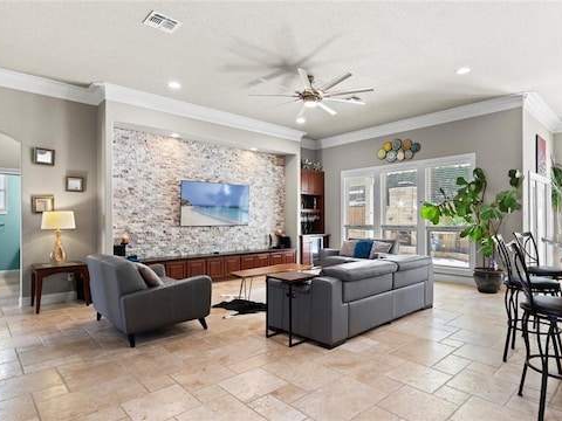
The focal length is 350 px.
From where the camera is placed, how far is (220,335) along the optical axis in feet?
12.1

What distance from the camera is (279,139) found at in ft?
24.5

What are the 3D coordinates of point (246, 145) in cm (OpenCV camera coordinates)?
(-67, -129, 699)

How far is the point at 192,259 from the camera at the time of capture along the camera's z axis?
20.2 feet

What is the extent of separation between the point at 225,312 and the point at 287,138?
4291 millimetres

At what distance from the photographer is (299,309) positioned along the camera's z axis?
3429mm

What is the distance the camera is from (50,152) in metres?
5.18

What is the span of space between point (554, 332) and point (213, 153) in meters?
5.98

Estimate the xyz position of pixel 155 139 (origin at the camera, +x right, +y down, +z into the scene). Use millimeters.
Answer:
(-2165, -1230, 6215)

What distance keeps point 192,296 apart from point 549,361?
3351 millimetres

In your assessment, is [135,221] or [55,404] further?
[135,221]

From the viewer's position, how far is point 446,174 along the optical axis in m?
6.24

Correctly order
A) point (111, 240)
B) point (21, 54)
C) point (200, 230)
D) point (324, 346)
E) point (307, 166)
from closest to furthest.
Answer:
point (324, 346)
point (21, 54)
point (111, 240)
point (200, 230)
point (307, 166)

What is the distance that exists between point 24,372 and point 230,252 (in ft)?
14.0

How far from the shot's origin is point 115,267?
11.1ft

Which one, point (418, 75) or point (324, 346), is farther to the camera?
point (418, 75)

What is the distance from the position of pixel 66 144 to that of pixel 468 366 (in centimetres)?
578

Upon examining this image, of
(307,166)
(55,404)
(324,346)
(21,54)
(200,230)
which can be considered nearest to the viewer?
(55,404)

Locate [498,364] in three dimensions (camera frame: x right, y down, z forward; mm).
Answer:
(1815, 1285, 2796)

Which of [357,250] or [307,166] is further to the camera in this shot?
[307,166]

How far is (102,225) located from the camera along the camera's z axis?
5317mm

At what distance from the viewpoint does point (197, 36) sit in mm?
3699

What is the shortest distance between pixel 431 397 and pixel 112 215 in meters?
4.87
